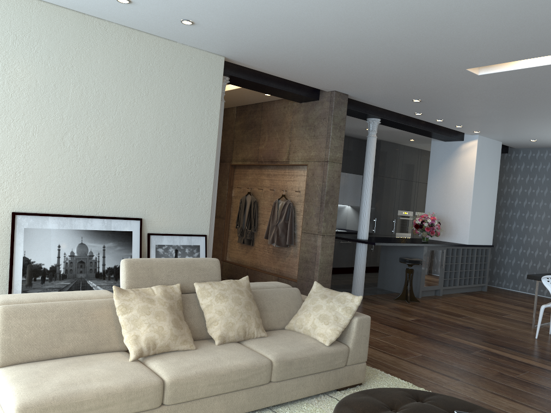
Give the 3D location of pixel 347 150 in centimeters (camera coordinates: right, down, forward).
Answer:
(158, -124, 1068)

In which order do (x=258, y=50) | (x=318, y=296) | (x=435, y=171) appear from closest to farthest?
(x=318, y=296)
(x=258, y=50)
(x=435, y=171)

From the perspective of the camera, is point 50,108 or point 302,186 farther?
point 302,186

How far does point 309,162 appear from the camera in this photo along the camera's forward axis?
6.84 meters

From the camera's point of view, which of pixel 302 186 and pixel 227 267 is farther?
pixel 227 267

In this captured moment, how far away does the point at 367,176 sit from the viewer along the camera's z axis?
7.78 metres

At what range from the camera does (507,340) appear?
588cm

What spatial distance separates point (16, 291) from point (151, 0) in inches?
107

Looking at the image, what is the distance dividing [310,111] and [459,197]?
3.99m

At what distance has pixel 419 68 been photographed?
17.0ft

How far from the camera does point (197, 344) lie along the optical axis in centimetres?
336

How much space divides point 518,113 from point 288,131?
10.9 ft

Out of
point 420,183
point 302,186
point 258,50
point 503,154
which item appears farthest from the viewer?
point 420,183

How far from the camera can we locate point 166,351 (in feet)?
10.3

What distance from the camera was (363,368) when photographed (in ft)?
12.7

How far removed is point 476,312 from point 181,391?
19.5ft

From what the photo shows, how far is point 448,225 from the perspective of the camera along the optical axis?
935cm

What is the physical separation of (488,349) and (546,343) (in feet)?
3.56

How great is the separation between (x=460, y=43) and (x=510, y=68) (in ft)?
3.31

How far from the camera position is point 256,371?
3.15 metres

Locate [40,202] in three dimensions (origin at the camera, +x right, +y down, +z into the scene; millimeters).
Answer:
(-2102, -39, 4307)

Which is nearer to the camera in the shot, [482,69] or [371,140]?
[482,69]

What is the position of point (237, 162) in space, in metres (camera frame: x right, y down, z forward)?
(-0.64, -0.74, 8.22)
